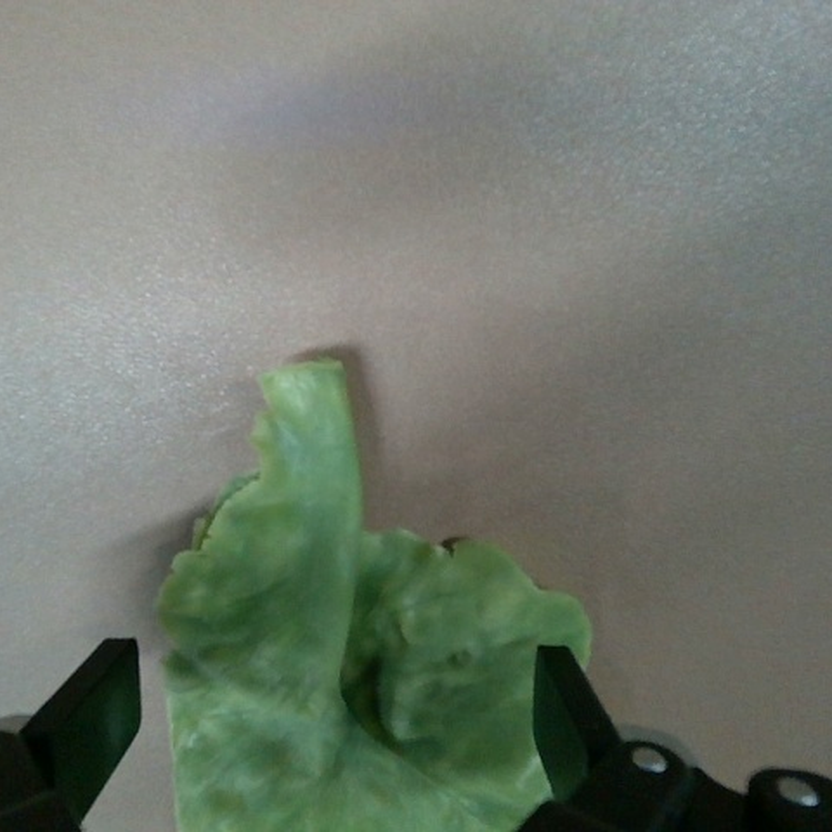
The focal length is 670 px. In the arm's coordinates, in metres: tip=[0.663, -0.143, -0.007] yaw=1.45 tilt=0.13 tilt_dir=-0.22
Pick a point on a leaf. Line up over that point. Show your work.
Leaf: pixel (351, 676)
Where the gripper would land: (337, 677)
Offset right in the picture: about 0.004 m
Offset up in the picture: about 0.006 m
Picture right, in the arm's axes = (cos(yaw), sin(yaw)) = (cos(1.45), sin(1.45)) = (0.121, 0.993)
Picture up, in the arm's axes = (-sin(yaw), cos(yaw)) = (-0.993, 0.121)
Move = offset right * picture right + offset up * picture up = 0.004 * (0.121, 0.993) + 0.006 * (-0.993, 0.121) = (-0.005, 0.005) m
Target = tip + move = (0.663, -0.143) + (-0.005, 0.005) = (0.658, -0.138) m
Length of the move = sqrt((-0.005)^2 + 0.005^2) = 0.007 m
Lined up to begin with (within 0.02 m)? 0.007 < 0.02, so yes
